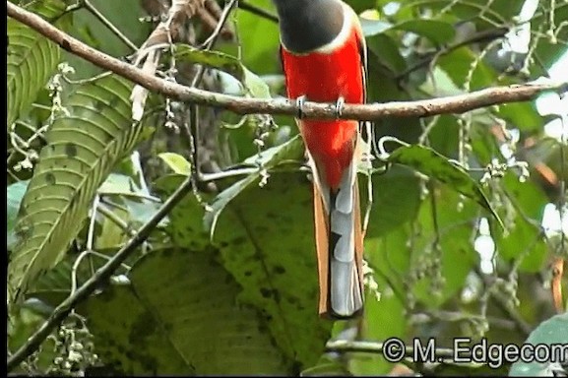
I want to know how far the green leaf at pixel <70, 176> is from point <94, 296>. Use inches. 4.8 in
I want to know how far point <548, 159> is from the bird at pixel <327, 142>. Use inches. 12.7 in
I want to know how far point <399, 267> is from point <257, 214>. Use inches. 8.1 in
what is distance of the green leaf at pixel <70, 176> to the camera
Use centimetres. 133.9 cm
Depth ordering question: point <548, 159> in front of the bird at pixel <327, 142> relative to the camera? No
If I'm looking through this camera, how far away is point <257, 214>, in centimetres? 137.4 cm
